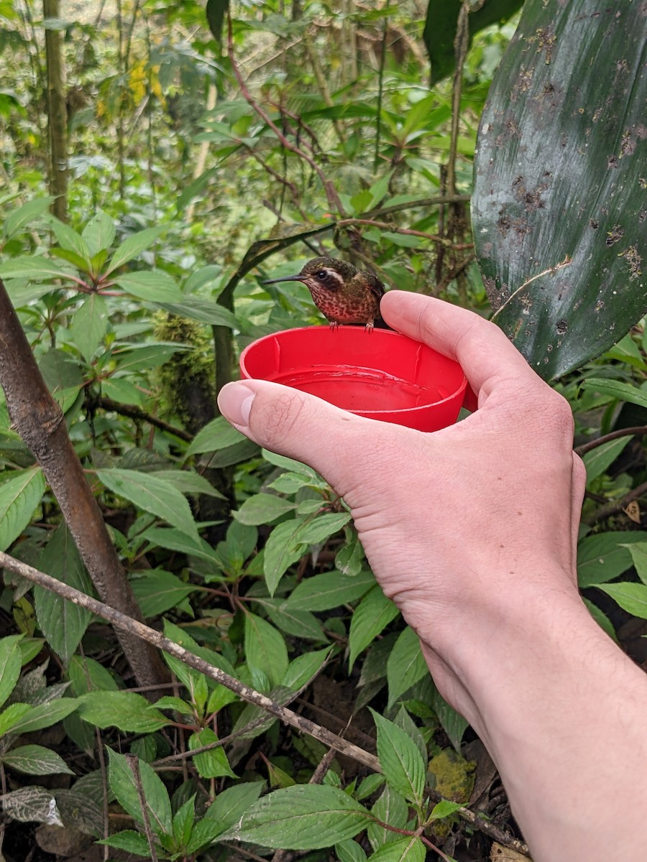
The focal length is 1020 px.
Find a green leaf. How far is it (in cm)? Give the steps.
Position in the image: (300, 819)
Edge pixels: (221, 836), (367, 812)
Apparent size = √((367 − 221)² + (836 − 812)²) = 148 px
Actual size ≈ 11.0 cm
Depth = focal length × actual size ÷ apparent size = 1020 × 11.0 ÷ 148 = 75.8 cm
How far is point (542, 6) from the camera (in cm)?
82.3
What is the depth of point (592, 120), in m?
0.796
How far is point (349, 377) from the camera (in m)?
0.928
